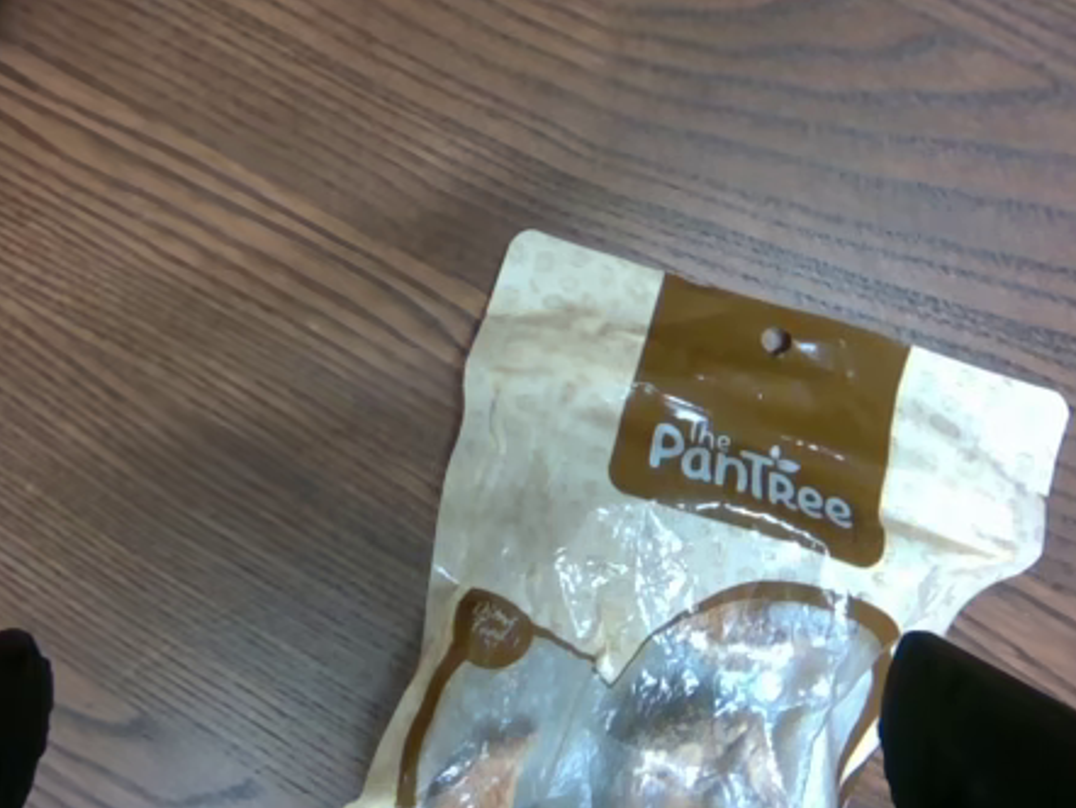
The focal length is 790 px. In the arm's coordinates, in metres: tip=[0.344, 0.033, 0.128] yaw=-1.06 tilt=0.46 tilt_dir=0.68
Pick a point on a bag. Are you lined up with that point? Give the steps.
Bag: pixel (719, 565)
Going straight down, the gripper lands at: (485, 523)
Error right in the picture: about 0.059 m
Error up in the picture: about -0.008 m
Picture right, in the arm's axes = (cos(yaw), sin(yaw)) = (cos(-1.06), sin(-1.06)) = (0.489, -0.872)
Picture up, in the arm's axes = (-sin(yaw), cos(yaw)) = (0.872, 0.489)
Move = error right * picture right + error up * picture up = 0.059 * (0.489, -0.872) + (-0.008) * (0.872, 0.489) = (0.022, -0.055) m
Target = tip + move = (0.344, 0.033) + (0.022, -0.055) = (0.366, -0.022) m
Length of the move = sqrt(0.022^2 + (-0.055)^2) = 0.059 m
Lined up (within 0.02 m)? 0.059 >= 0.02, so no
